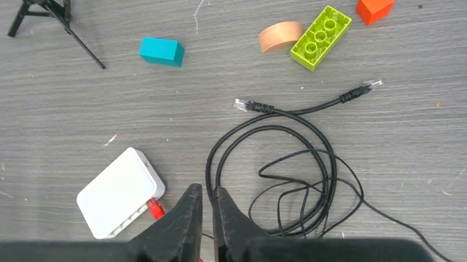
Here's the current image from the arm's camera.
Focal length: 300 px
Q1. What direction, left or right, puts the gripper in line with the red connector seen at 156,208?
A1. left

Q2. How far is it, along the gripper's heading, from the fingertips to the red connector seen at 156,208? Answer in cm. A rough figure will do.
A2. 10

